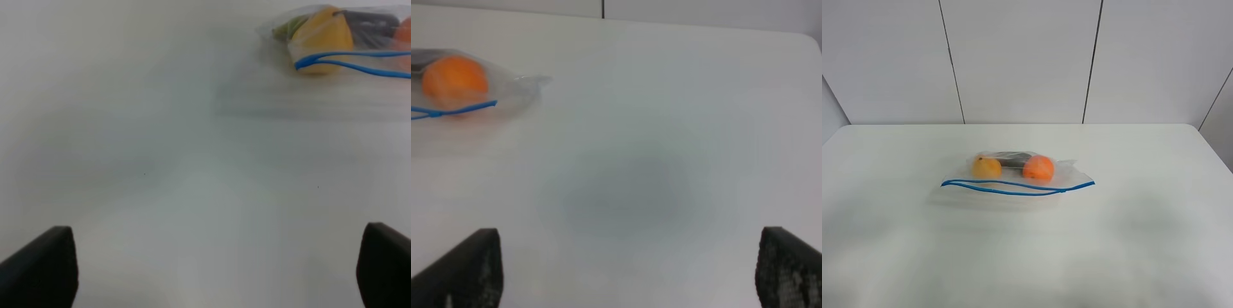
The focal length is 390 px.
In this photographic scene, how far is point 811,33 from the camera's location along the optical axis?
644 mm

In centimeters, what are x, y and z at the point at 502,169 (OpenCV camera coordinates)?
(-12.6, 1.4, 43.1)

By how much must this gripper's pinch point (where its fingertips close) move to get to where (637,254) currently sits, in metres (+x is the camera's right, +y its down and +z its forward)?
(0.016, 0.063, 0.253)

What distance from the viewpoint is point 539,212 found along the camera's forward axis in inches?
15.54

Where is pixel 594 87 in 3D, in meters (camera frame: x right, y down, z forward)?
(-0.027, -0.094, 0.527)

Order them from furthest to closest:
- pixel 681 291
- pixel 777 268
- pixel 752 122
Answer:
pixel 752 122 → pixel 681 291 → pixel 777 268

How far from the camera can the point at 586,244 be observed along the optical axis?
1.230 ft

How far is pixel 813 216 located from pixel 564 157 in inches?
10.82

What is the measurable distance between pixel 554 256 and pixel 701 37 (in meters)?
0.42

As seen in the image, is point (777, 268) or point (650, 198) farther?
point (650, 198)

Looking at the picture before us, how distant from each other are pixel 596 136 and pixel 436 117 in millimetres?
203

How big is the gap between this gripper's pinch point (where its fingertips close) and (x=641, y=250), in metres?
0.26

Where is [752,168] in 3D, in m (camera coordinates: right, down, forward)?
(0.159, 0.014, 0.450)

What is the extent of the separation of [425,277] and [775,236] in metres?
0.09

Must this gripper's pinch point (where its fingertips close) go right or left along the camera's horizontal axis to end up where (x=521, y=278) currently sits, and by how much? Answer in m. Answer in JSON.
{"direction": "left", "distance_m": 0.089}

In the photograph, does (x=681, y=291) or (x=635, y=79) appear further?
(x=635, y=79)

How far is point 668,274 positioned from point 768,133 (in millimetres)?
235

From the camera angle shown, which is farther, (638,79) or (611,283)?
(638,79)

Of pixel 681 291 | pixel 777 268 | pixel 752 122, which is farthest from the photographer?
pixel 752 122

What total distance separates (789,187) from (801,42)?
293 millimetres

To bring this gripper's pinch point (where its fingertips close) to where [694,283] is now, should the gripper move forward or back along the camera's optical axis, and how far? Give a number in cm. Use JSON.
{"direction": "forward", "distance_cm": 23.6}

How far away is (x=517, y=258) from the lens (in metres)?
0.36

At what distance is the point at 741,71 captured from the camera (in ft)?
1.84

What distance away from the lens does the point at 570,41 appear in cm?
59.9

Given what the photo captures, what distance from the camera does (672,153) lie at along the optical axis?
0.45m

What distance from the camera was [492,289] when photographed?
0.11 meters

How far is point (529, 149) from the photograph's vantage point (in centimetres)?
45.0
